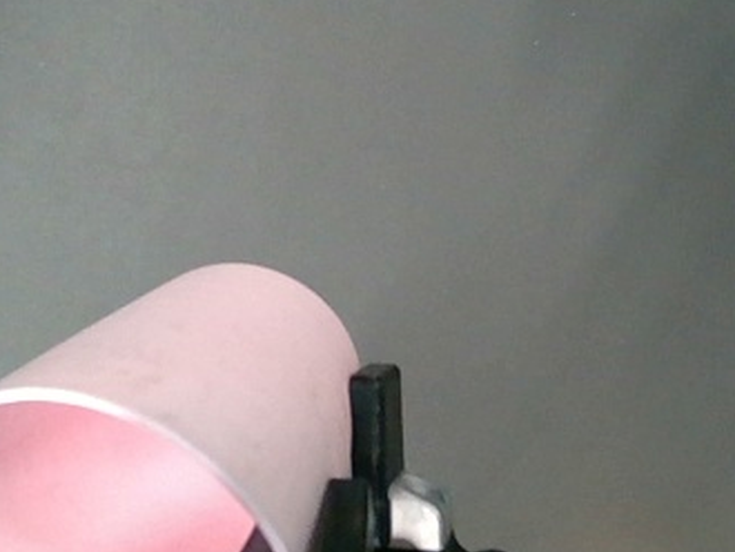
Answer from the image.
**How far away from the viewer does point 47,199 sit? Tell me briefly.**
It's about 582mm away.

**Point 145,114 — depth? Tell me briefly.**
Around 550mm.

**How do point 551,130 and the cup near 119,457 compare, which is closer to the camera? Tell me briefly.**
The cup near 119,457, it seems.

